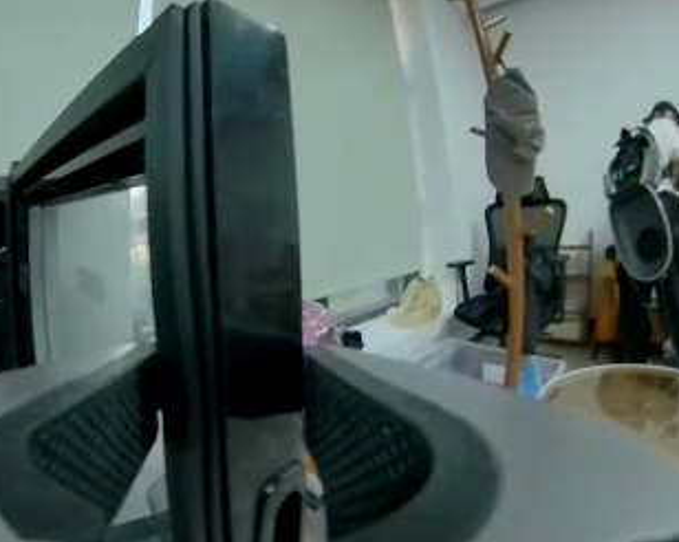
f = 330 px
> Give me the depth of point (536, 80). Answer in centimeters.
Roughly 244.4 cm from the viewpoint.
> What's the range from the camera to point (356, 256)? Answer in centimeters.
176.4 cm, roughly.
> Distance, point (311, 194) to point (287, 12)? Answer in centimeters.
Somewhere around 90.7 cm.
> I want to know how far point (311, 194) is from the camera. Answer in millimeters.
Close to 1483 mm.
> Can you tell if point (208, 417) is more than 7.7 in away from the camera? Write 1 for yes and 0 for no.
0
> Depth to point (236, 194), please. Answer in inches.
Around 3.4 in.
